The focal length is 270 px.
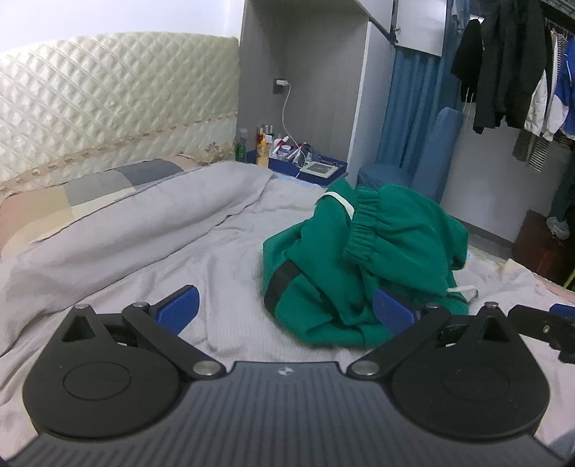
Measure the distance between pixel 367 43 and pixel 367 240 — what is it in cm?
129.1

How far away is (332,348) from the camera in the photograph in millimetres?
389

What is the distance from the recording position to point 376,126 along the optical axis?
185.9cm

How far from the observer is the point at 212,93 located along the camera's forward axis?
1.005 metres

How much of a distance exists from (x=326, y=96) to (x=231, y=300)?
1.308 metres

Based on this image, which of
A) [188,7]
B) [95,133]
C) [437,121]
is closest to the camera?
[95,133]

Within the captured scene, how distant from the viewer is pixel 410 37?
1.616 metres

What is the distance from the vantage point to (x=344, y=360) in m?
0.363

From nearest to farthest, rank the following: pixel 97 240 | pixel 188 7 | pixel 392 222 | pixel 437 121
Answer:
pixel 392 222
pixel 97 240
pixel 188 7
pixel 437 121

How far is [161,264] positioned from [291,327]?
0.309 m

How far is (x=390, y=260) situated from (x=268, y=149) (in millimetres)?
1102

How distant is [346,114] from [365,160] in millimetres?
517

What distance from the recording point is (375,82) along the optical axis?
4.827 feet

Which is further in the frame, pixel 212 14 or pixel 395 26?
pixel 395 26

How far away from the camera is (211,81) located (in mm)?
973

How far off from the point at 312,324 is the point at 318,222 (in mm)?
176

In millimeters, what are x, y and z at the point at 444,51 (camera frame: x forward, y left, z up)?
(1536, -1219, 1357)

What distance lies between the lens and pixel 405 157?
211.6 cm

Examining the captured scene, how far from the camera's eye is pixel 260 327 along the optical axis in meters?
0.423

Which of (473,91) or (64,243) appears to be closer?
(64,243)

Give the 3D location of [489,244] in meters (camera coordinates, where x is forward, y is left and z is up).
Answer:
(1.905, -1.774, -0.180)

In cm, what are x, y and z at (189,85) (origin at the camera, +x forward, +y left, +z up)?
(89.0, 38.0, 53.3)

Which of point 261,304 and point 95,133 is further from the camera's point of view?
point 95,133
